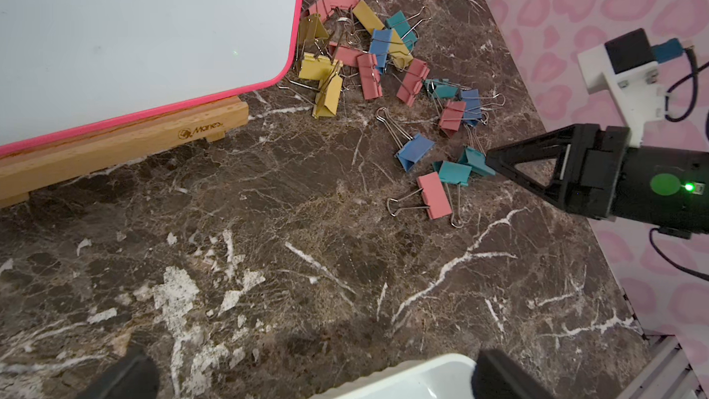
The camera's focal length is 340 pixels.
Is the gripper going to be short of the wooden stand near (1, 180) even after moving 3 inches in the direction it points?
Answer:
Yes
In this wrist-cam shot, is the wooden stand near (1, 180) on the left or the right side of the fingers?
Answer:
Left
